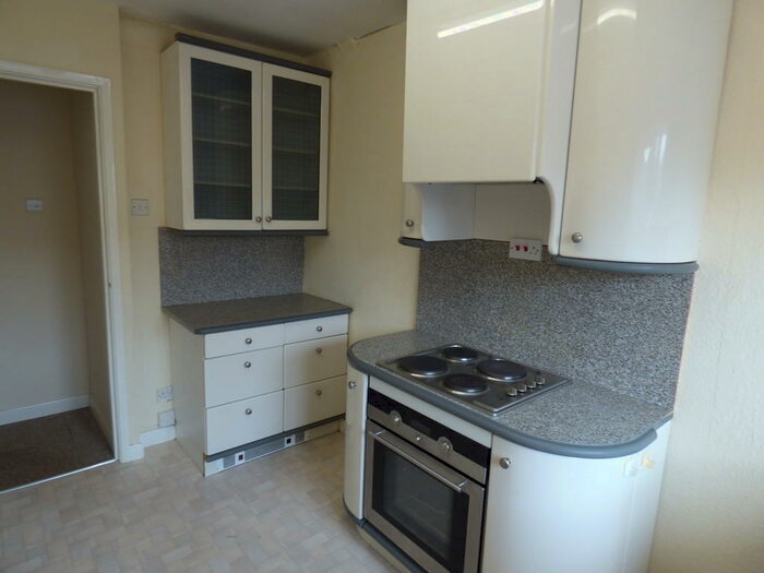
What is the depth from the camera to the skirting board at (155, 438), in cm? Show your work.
Edges: (140, 441), (175, 432)
Real span across the view ≈ 22.9 cm
Span in pixels = sqrt((175 - 140)^2 + (441 - 432)^2) = 36 px
Focal length ≈ 440 px
Distance from the camera = focal length * real span / span in pixels = 440 * 22.9 / 36 = 279.9 cm
